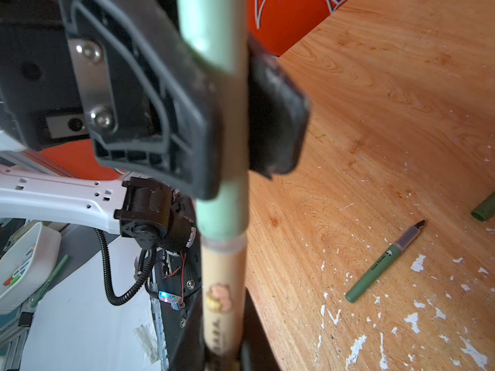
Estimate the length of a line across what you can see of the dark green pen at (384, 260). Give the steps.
True span ≈ 12.3 cm
Opposite edges: (348, 301), (422, 220)
Apparent span = √((422 − 348)² + (301 − 220)²) = 110 px
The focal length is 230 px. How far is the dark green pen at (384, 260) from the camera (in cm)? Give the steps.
Depth = focal length × true span ÷ apparent span = 230 × 12.3 ÷ 110 = 25.7 cm
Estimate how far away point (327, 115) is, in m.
0.420
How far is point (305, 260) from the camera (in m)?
0.318
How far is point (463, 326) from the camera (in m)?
0.219
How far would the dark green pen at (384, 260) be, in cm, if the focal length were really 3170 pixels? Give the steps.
Depth = focal length × true span ÷ apparent span = 3170 × 12.3 ÷ 110 = 354.5 cm
